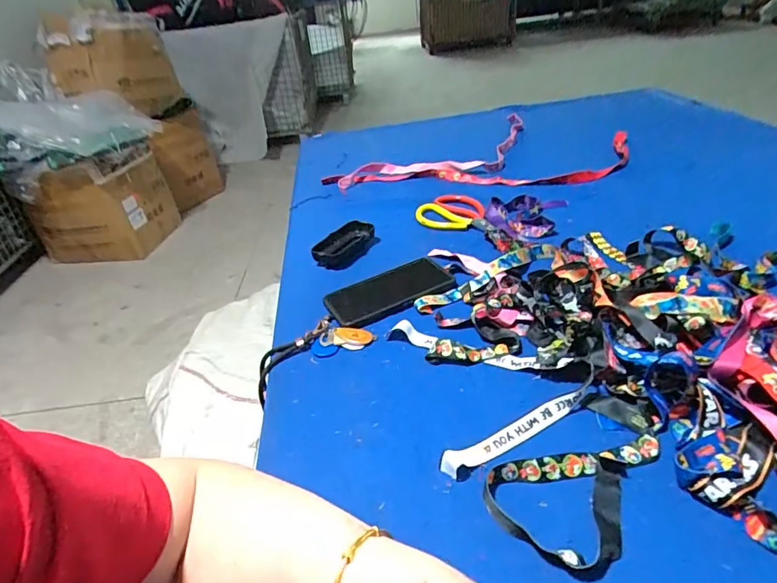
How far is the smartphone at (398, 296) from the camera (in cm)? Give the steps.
Opposite edges: (330, 316), (447, 271)
Actual size across the line of sight: about 16.3 cm
Size in pixels = sqrt((447 - 330)^2 + (316 - 271)^2) = 125 px
Focal length: about 470 px
Depth = focal length * actual size / size in pixels = 470 * 16.3 / 125 = 61.3 cm
